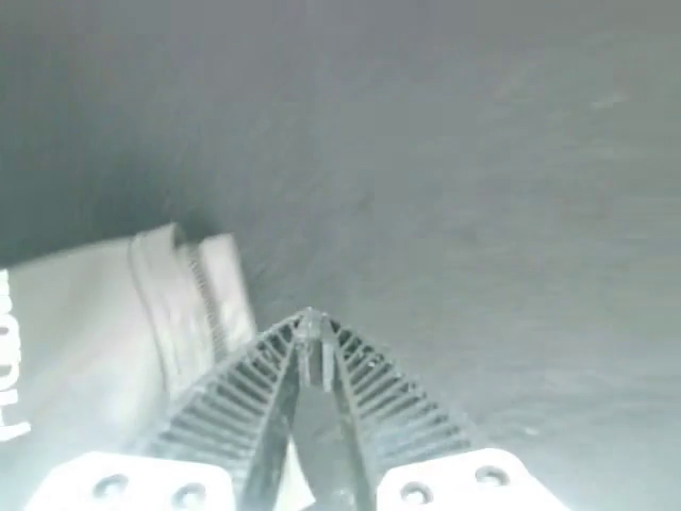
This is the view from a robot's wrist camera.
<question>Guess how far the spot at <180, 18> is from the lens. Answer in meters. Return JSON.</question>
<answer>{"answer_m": 0.226}</answer>
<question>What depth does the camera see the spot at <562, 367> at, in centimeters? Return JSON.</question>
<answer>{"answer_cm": 23.3}</answer>
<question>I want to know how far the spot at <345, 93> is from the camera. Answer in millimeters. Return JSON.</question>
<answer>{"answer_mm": 231}</answer>
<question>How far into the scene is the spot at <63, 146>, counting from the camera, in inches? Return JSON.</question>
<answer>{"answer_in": 8.8}</answer>
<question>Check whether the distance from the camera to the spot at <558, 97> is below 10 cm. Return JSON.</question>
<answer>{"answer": false}</answer>
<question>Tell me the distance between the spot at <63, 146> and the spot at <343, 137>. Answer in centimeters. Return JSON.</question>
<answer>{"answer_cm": 12.9}</answer>
